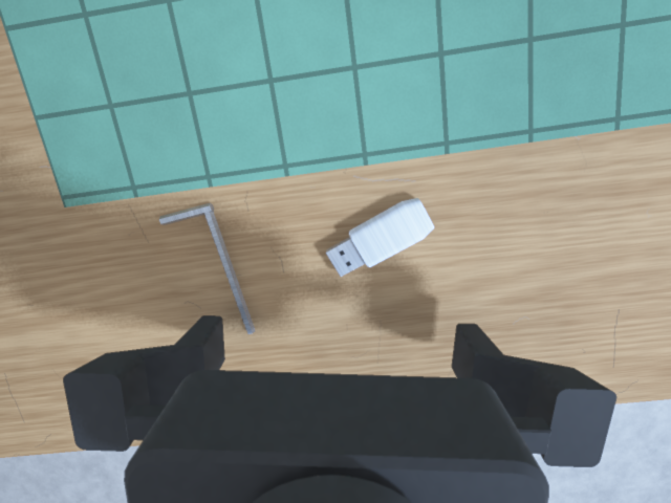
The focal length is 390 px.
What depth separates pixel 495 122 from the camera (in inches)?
5.77

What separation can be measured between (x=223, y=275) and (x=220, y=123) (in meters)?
0.062

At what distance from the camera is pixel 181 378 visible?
5.23 inches

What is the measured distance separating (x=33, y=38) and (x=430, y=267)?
17.5 cm

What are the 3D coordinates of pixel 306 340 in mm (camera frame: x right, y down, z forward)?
(-13, 40, 176)

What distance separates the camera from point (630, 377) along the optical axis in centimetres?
17.5

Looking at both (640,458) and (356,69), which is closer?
(356,69)

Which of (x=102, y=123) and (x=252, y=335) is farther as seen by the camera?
(x=252, y=335)

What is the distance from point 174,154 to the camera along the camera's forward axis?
0.506 ft

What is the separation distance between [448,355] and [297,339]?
0.068 meters

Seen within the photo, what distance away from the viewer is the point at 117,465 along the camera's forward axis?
1326mm

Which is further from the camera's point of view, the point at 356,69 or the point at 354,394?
the point at 356,69

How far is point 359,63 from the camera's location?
0.468ft

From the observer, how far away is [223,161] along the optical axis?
0.154 metres

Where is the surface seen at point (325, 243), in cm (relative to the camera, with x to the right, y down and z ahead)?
(-0.4, -0.3, 16.3)

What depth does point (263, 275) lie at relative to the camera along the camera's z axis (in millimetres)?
168

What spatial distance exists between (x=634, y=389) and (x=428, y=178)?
136 millimetres
